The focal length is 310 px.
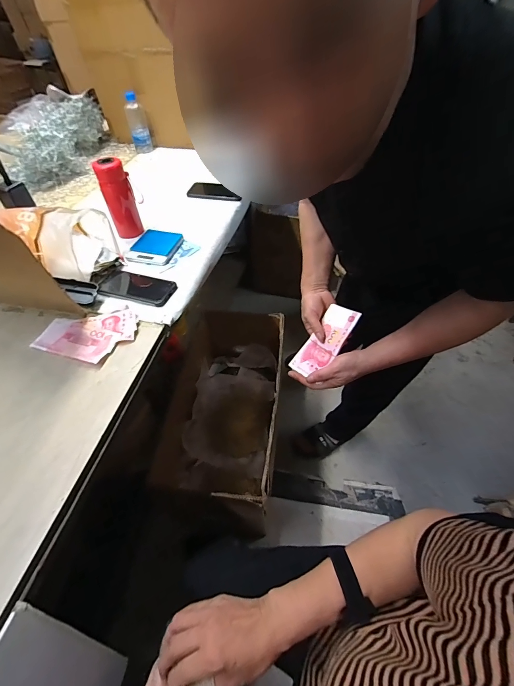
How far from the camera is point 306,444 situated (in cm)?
118.6

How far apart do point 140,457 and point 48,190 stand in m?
0.92

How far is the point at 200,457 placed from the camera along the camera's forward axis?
107.8cm

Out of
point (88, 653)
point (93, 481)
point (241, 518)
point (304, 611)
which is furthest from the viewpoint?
point (241, 518)

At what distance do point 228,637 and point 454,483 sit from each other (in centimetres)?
105.7

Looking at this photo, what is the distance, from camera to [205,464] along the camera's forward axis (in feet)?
3.56

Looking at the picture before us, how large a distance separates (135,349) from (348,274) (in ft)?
1.56

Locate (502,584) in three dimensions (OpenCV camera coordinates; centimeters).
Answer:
(16.9, 16.6, 21.5)

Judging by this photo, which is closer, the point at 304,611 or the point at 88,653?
the point at 304,611

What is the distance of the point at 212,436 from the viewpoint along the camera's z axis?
3.462 feet

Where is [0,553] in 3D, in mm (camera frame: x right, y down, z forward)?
(-324, 266, 395)

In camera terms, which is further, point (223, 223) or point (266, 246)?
point (266, 246)

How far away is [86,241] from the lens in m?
0.75

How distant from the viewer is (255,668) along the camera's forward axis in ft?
1.08

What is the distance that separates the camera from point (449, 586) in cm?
26.1

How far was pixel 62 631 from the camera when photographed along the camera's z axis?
37.4cm

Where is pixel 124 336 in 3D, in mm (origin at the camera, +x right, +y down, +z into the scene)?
(-252, -13, 597)

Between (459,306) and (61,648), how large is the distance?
0.70 meters

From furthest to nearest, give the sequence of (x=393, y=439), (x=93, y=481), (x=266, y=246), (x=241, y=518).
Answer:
(x=266, y=246) → (x=393, y=439) → (x=241, y=518) → (x=93, y=481)

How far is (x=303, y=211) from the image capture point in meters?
0.66

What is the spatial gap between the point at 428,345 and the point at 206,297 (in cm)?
104.6

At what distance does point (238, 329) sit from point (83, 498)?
0.73 meters
